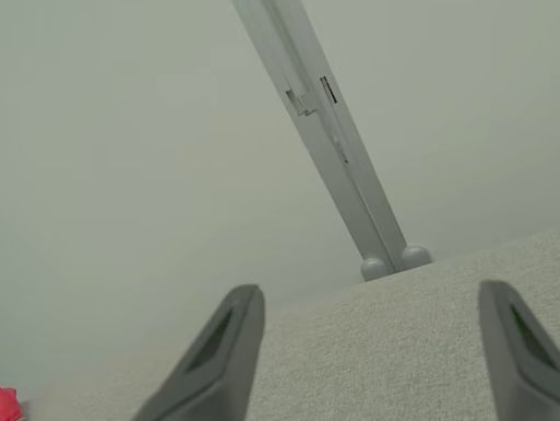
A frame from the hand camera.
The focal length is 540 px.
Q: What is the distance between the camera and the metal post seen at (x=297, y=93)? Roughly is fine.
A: approx. 71 cm
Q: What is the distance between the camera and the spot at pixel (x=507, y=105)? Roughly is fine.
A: approx. 64 cm
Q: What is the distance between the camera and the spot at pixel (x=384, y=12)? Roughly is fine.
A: approx. 64 cm
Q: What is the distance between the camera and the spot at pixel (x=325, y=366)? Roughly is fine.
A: approx. 37 cm
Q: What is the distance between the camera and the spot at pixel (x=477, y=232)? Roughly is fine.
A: approx. 72 cm
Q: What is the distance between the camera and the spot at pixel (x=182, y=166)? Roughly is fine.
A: approx. 81 cm
